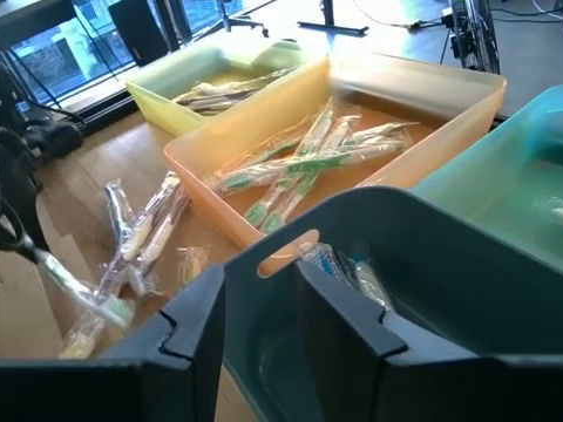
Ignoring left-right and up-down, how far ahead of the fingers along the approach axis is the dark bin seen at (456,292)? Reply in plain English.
The dark bin seen at (456,292): 0.090 metres.
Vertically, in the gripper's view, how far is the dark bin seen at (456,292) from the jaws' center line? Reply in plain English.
0.064 metres down in the tool frame.
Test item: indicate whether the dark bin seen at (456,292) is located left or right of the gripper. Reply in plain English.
Hmm, right.
